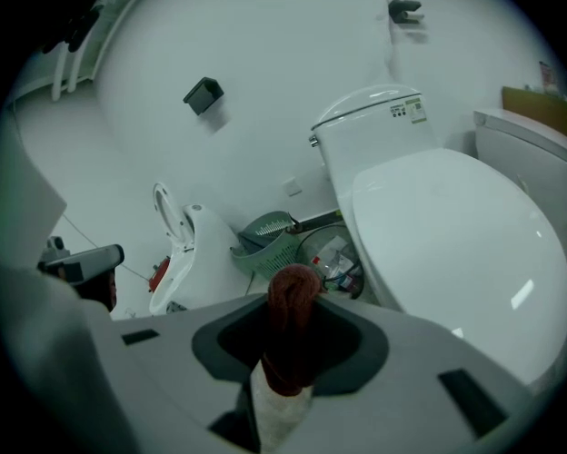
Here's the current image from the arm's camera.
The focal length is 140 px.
Say the depth of the dark red cloth at pixel <293, 295>. In cm, please. A rough figure will do.
9 cm

Say the depth of the surface at <388, 251>. In cm, please. A rough figure will do.
15 cm

Say the depth of the surface at <309, 230>. In cm, please. A rough figure will do.
99 cm

Say the depth of the surface at <397, 212>. In cm, please. A rough figure will do.
17 cm

